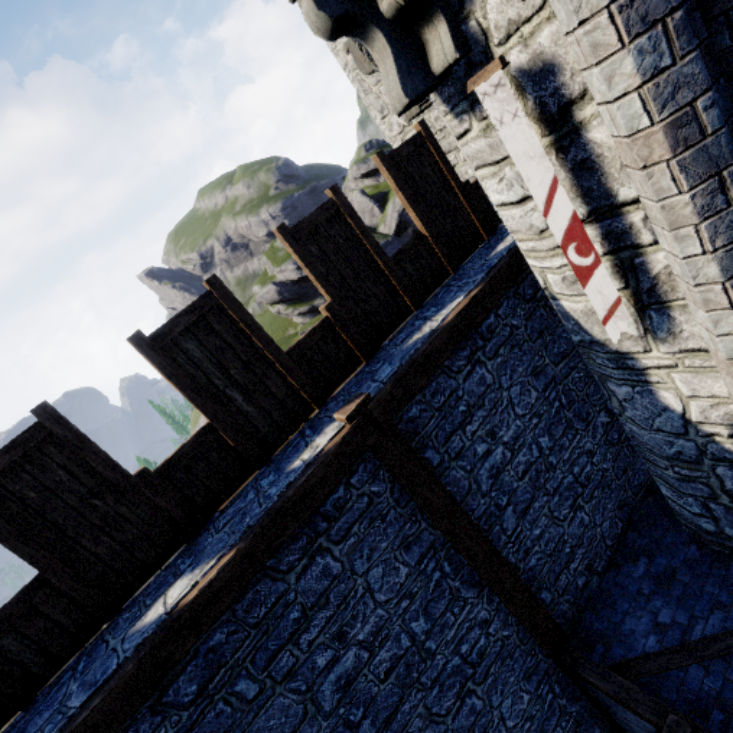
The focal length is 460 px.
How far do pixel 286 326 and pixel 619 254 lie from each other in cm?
5897

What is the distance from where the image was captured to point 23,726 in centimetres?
432

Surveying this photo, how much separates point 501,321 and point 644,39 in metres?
3.87

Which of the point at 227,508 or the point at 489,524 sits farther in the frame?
the point at 489,524

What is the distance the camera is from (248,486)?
17.8 ft

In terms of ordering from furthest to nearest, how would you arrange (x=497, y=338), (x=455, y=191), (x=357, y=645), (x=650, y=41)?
(x=455, y=191), (x=497, y=338), (x=357, y=645), (x=650, y=41)

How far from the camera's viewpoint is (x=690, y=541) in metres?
6.62

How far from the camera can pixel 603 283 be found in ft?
13.8

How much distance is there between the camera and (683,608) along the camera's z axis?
19.8ft

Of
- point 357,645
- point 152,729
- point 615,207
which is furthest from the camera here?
point 357,645

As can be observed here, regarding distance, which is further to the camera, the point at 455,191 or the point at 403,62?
the point at 455,191

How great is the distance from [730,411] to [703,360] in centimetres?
72

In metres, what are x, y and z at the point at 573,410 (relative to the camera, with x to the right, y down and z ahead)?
(3.19, 0.67, 6.88)

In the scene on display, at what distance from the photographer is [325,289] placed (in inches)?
237

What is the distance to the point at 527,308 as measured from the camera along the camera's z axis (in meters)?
6.44

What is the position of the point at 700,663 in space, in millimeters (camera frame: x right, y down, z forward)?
(4158, 3686, 5473)

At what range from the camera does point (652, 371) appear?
4.88 meters

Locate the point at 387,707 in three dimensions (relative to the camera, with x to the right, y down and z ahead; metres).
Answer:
(0.25, 3.91, 5.31)

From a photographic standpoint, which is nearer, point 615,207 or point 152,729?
point 615,207

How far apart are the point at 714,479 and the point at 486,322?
338cm

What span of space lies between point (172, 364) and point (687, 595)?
7.36 m

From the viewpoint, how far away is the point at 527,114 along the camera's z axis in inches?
154

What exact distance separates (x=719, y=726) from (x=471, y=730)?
9.35 feet
